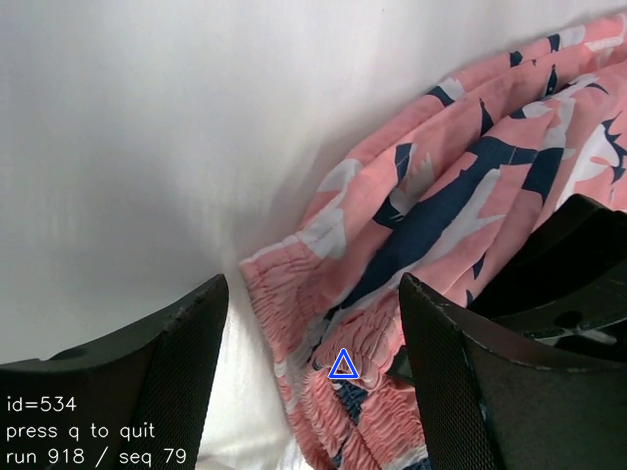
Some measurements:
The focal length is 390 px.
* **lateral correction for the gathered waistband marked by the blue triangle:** right
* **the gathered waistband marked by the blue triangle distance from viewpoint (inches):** 6.2
